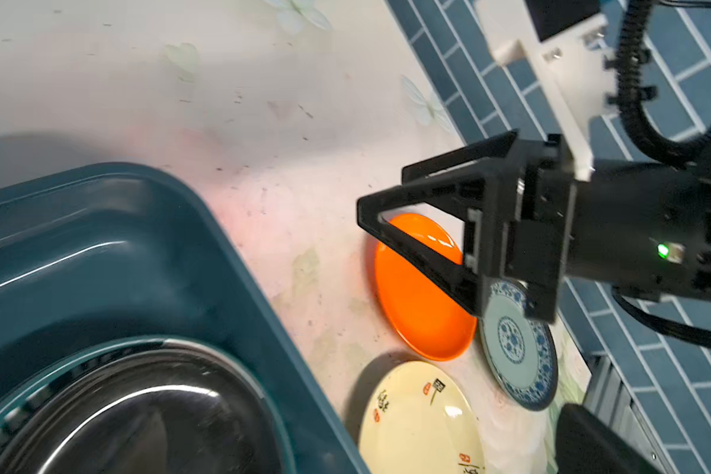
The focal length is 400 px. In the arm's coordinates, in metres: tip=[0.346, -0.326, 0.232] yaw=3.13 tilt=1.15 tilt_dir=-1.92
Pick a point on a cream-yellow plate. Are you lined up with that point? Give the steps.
Cream-yellow plate: at (419, 440)
Spot straight below the gripper: (133, 453)
Error right in the picture ≈ 0.241 m
Error up in the picture ≈ 0.012 m
Picture right, in the arm's axes = (cos(yaw), sin(yaw)) = (cos(3.13), sin(3.13)) = (-1.000, 0.012)
Picture up, in the arm's axes = (-sin(yaw), cos(yaw)) = (-0.012, -1.000)
Move = error right × picture right + error up × picture up = 0.241 × (-1.000, 0.012) + 0.012 × (-0.012, -1.000) = (-0.241, -0.009) m
Target = tip + move = (0.346, -0.326) + (-0.241, -0.009) = (0.105, -0.335) m
Distance to move = √((-0.241)² + (-0.009)²) = 0.241 m
Lined up (within 0.02 m)? 0.241 ≥ 0.02, so no
